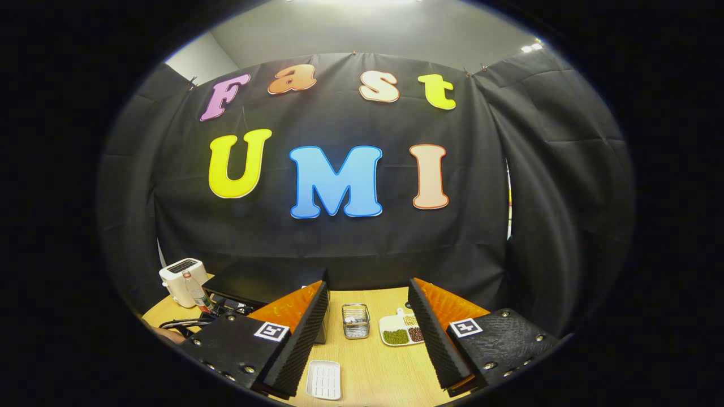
Question: From where this photo was taken, how far away is the spot at (389,329)? (in cm) Digits only.
Answer: 40.4

Question: What's the range from the camera to the spot at (220,137)? (in cm) Digits only.
Answer: 53.7

Question: Measure the spot at (501,250) to the spot at (315,90), straight line. (in cm) Digits only.
Answer: 114.2

